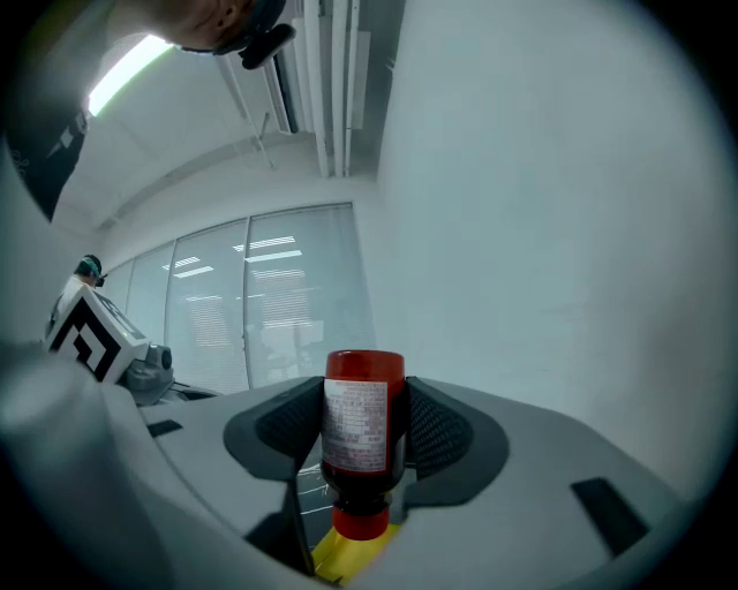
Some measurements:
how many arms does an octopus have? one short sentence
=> An octopus has eight arms.
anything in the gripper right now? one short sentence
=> It's holding a small bottle with a red cap and a white printed label.
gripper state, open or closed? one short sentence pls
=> The gripper is closed around an object.
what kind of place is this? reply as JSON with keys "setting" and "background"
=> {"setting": "indoor room", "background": "pale walls and large glass panels"}
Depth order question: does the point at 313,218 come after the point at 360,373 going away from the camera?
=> yes
